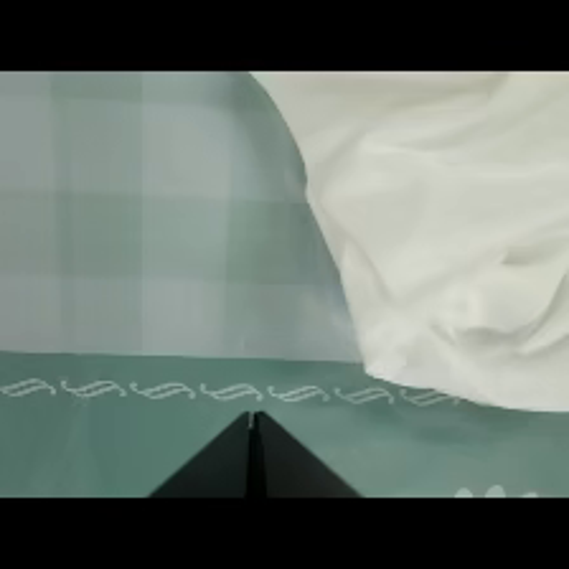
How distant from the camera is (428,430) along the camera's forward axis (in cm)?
33.3

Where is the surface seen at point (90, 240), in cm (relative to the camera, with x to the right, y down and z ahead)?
(-7.8, -3.8, 29.0)

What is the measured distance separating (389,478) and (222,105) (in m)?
0.226

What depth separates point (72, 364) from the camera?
309 mm

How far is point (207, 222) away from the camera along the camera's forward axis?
11.47 inches

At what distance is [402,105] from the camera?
0.277m

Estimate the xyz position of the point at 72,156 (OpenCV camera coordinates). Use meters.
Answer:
(-0.083, -0.076, 0.277)

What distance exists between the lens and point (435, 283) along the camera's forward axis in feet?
0.940

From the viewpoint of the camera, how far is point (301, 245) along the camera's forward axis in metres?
0.299

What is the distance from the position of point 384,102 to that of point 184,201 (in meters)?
0.107

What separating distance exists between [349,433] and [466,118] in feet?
0.580

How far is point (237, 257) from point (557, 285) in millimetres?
161

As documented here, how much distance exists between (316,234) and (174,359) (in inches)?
3.94

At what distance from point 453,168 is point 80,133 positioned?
0.180m

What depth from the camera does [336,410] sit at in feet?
1.080

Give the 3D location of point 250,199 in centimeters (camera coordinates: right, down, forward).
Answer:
(0.2, -5.8, 29.0)

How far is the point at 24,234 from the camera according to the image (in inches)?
11.28

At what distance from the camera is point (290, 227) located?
0.296m
